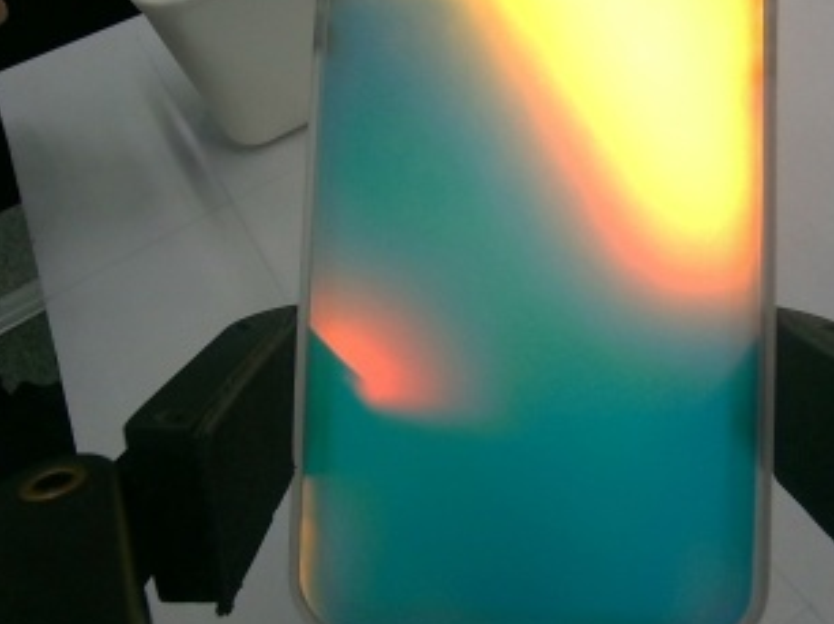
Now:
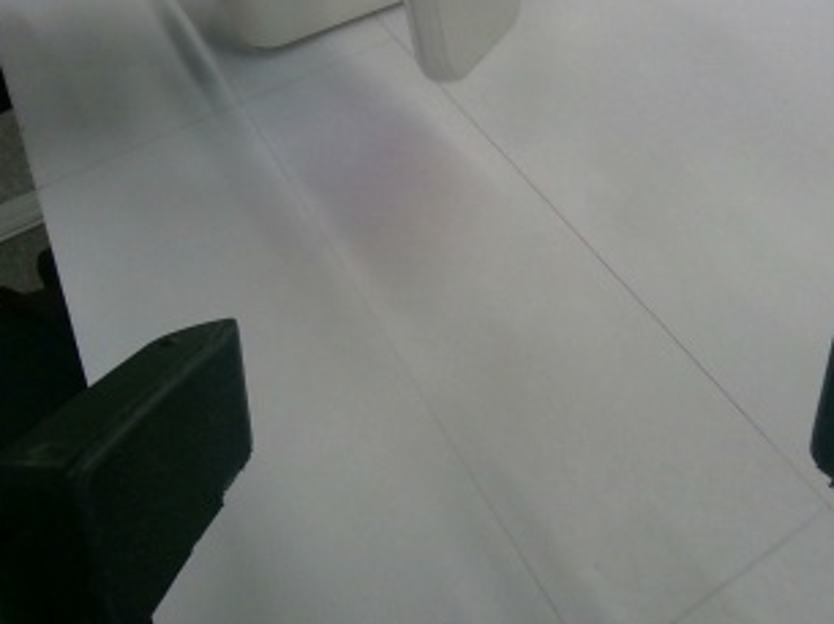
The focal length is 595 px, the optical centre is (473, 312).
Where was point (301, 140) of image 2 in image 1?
[286, 234]
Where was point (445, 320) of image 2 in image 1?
hidden
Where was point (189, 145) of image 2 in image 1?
[182, 245]
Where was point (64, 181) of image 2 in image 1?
[69, 288]
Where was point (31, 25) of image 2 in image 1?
[43, 135]
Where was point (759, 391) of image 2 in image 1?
hidden
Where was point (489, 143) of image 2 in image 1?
hidden
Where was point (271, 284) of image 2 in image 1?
hidden
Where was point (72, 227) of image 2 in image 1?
[76, 334]
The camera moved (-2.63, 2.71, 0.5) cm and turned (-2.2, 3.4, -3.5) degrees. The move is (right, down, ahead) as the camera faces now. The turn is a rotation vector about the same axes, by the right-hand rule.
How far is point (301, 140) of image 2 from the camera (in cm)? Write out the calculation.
In image 1: (286, 234)
Lens distortion: small
Without the rotation = (286, 234) rotated by (2.2, -3.4, 3.5) degrees = (251, 196)
Disparity in y = 196 − 140 = 56 px
Pixels from centre = 196 − 312 = -116 px
Depth = (focal length × move down − pixels from centre × move ahead) ÷ disparity = (595 × 2.71 − (-116) × 0.5) ÷ 56 = (1612.45 − (-58)) ÷ 56 = 1670.45 ÷ 56 = 29.8 cm
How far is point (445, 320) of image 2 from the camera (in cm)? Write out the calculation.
In image 1: hidden, so can't triangulate
Depth by eye ≈ 23.6 cm
